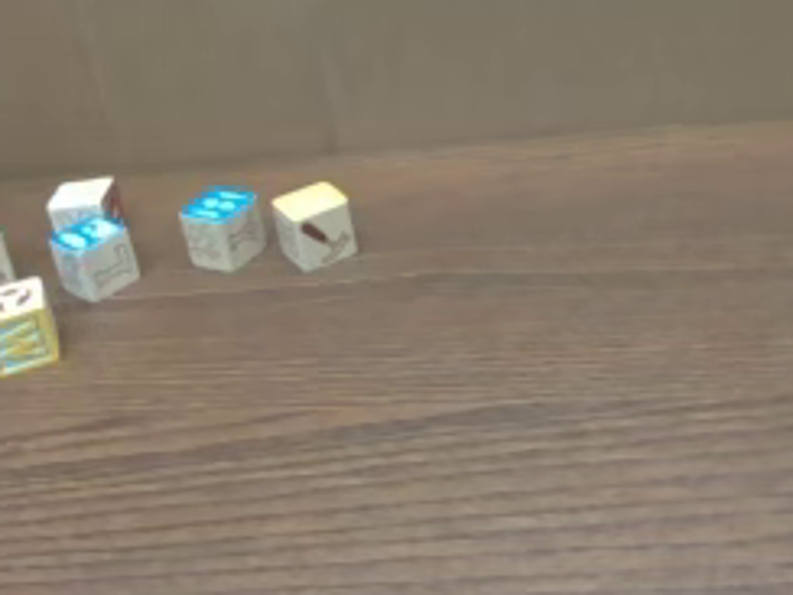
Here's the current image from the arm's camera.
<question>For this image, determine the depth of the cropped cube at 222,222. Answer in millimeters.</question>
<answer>approximately 530 millimeters</answer>
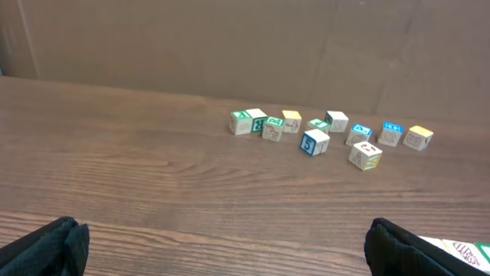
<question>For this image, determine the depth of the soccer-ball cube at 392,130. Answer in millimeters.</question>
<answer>approximately 484 millimeters</answer>
